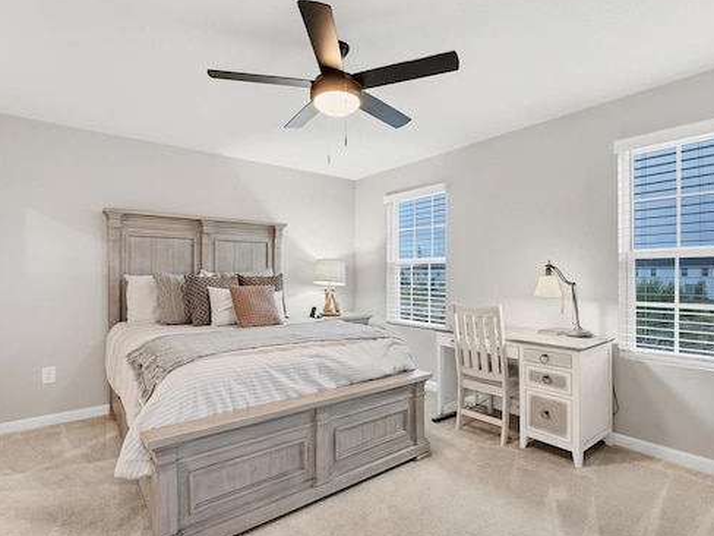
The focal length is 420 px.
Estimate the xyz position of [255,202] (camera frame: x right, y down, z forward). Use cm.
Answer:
(-110, -71, 460)

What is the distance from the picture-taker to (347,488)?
2.39m

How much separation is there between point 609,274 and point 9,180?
15.0 feet

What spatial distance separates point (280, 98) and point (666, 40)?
92.8 inches

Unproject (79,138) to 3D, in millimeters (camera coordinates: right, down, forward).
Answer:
(-2331, -1092, 3622)

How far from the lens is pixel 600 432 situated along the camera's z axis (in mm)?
2800

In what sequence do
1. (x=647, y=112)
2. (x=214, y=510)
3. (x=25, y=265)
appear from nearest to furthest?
(x=214, y=510), (x=647, y=112), (x=25, y=265)

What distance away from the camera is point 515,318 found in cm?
358

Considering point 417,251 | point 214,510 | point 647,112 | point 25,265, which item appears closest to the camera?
point 214,510

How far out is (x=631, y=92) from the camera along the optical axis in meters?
2.84

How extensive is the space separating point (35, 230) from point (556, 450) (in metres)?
4.28

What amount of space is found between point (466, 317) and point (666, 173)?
1668 mm

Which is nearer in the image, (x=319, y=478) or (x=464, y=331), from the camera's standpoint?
(x=319, y=478)

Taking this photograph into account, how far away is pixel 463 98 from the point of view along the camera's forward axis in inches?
116

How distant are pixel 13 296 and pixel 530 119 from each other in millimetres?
4314

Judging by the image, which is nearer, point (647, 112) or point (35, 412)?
point (647, 112)

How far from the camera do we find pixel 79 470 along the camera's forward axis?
2668 mm

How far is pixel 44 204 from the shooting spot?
11.4 feet

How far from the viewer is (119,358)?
291 cm

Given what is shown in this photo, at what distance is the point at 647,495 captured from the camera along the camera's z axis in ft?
7.37

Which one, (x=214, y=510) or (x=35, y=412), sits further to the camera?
(x=35, y=412)

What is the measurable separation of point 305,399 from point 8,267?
2730 mm

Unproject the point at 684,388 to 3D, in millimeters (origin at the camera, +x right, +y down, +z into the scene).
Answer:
(2096, 773, 2604)
